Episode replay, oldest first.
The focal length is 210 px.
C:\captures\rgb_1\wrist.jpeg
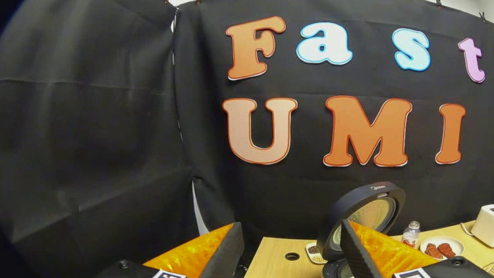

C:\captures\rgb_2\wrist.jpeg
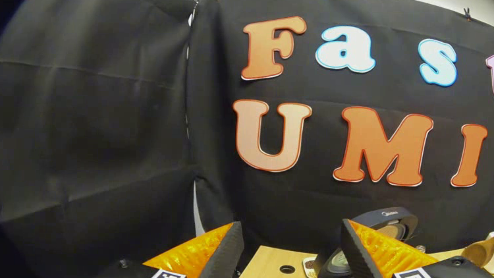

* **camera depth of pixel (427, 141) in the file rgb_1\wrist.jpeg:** 25.3 in.
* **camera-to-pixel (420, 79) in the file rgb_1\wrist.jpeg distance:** 24.7 in.
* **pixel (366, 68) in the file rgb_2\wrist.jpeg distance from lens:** 26.1 in.
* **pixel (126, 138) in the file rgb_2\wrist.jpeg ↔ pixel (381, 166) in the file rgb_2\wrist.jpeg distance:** 35.8 in.
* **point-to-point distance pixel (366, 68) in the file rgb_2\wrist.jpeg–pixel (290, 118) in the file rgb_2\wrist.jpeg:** 14.8 in.
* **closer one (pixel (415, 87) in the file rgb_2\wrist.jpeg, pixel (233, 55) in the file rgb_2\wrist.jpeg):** Pixel (415, 87) in the file rgb_2\wrist.jpeg.
